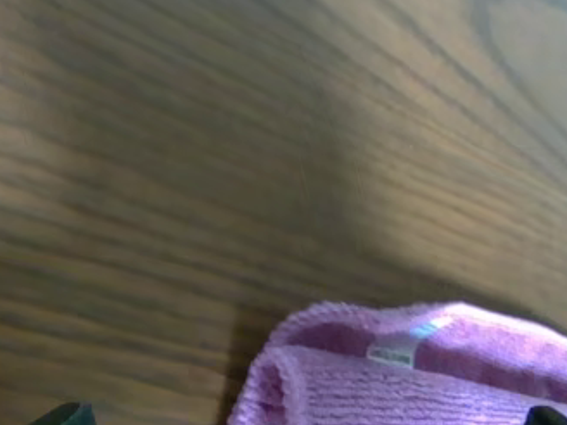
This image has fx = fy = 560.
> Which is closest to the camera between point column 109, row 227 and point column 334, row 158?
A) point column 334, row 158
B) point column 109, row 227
B)
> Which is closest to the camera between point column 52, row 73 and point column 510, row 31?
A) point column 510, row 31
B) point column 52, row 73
B)
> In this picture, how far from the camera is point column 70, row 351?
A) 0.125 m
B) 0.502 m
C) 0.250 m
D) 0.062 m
A)
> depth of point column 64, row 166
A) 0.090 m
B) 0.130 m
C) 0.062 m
B)
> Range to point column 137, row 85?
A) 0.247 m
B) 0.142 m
B)
